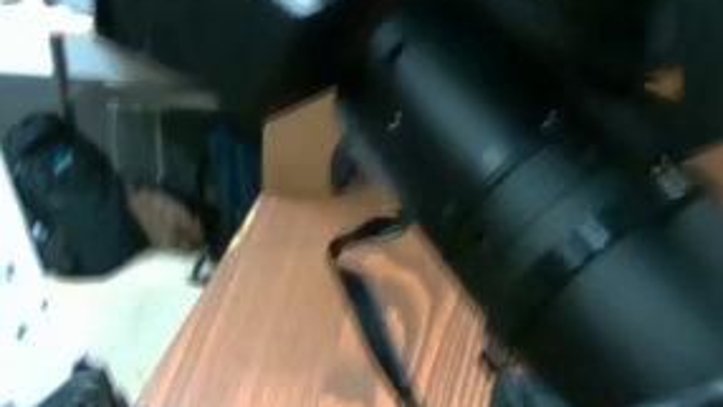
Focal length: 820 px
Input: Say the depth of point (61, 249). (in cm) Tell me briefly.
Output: Relative to the camera, point (61, 249) sits at a depth of 225.7 cm.
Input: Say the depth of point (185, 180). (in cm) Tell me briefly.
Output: Relative to the camera, point (185, 180) sits at a depth of 242.6 cm.
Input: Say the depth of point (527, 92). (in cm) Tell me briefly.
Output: Relative to the camera, point (527, 92) sits at a depth of 17.6 cm.
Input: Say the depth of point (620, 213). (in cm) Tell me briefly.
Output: Relative to the camera, point (620, 213) sits at a depth of 16.1 cm.
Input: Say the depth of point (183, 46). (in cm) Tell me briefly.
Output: Relative to the camera, point (183, 46) sits at a depth of 20.1 cm.
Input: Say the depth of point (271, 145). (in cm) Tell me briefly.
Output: Relative to the camera, point (271, 145) sits at a depth of 95.3 cm.
